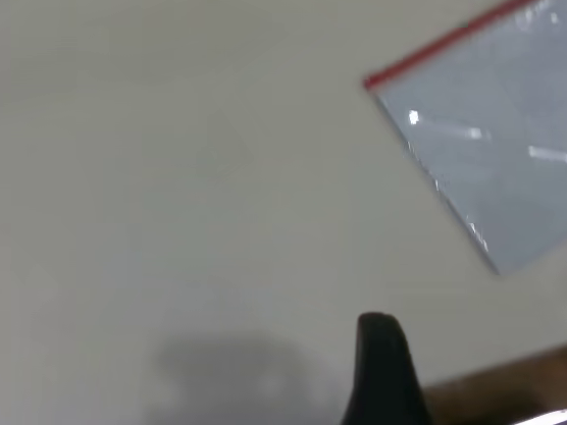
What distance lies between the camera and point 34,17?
0.58 meters

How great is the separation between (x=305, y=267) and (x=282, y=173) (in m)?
0.09

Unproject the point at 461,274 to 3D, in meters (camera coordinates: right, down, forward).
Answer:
(0.160, 0.056, 0.566)

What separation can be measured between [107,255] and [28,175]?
10.2 centimetres

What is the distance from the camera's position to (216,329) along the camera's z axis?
55.1 cm

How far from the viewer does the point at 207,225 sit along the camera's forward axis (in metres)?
0.56

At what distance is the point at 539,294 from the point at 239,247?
0.27 m

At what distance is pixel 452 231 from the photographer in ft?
1.87

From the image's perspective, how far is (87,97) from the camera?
575mm

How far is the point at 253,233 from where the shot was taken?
564mm

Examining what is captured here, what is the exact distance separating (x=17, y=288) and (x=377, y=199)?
0.33 metres

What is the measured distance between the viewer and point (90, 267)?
1.809 feet

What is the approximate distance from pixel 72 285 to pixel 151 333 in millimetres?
81

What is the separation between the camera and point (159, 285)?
1.814ft

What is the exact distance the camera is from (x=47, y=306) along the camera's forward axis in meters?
0.54

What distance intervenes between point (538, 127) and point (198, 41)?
0.33 meters

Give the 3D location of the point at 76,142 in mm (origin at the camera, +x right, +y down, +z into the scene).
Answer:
(-187, -64, 568)

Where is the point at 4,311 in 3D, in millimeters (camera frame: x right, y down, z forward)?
(-240, 85, 540)
